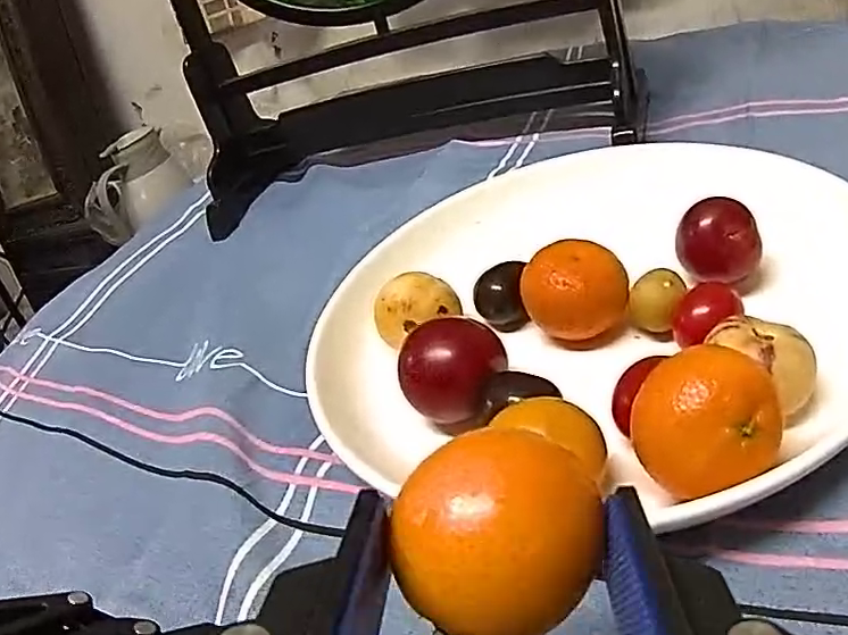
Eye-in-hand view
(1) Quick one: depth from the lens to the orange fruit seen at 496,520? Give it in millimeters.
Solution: 106mm
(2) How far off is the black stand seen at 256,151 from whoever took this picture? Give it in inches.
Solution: 22.7in
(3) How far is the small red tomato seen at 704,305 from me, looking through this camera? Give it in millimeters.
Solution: 255mm
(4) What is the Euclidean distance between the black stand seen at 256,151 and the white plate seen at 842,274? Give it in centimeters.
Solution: 49.3cm
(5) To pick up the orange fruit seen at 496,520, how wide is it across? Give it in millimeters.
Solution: 35mm
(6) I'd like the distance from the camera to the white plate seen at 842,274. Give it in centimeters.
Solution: 26.9cm
